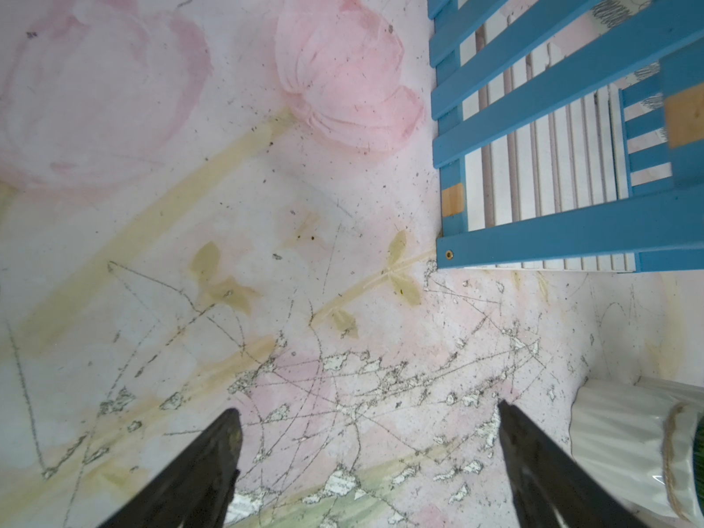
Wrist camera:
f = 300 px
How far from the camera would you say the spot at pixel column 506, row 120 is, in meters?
0.161 m
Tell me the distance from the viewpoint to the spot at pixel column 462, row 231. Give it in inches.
7.8 in
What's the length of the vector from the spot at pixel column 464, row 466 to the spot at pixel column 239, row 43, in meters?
0.289 m
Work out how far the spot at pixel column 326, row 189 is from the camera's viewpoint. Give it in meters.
0.179 m
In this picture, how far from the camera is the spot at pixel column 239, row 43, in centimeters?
16.3 cm
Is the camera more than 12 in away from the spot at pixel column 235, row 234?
no
